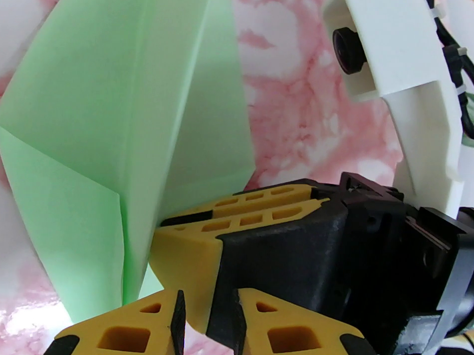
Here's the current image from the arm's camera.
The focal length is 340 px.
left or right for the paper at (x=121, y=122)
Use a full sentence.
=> Relative to the gripper, the paper at (x=121, y=122) is on the left.
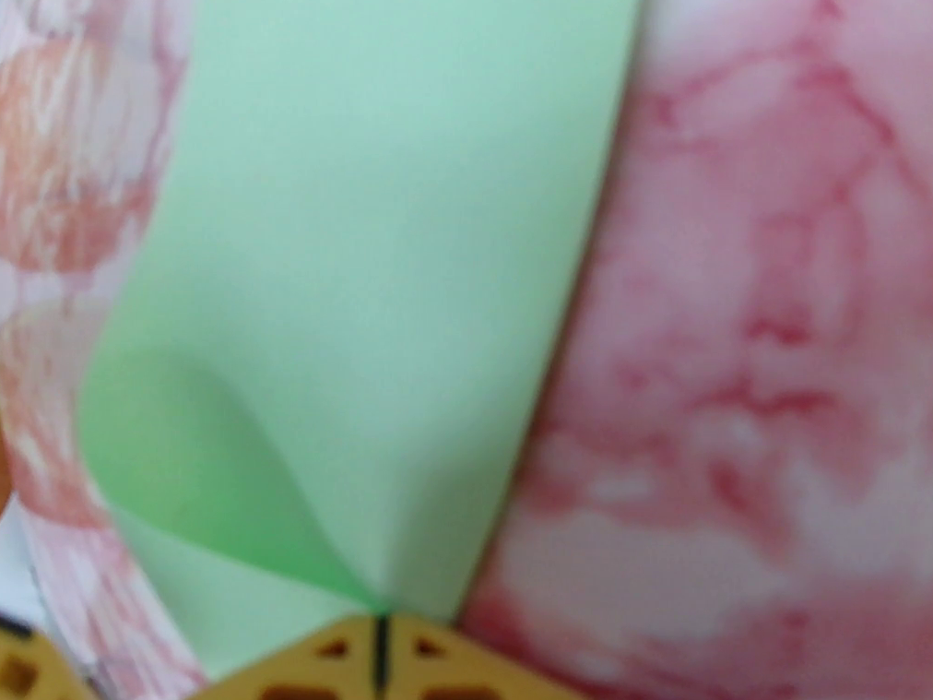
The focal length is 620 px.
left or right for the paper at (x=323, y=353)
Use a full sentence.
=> Relative to the gripper, the paper at (x=323, y=353) is on the left.
